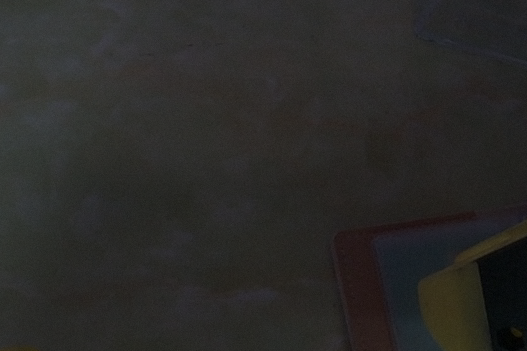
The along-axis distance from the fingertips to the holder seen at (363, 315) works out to 6.2 centimetres.
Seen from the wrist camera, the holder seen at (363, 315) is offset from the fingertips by 2.6 centimetres right.
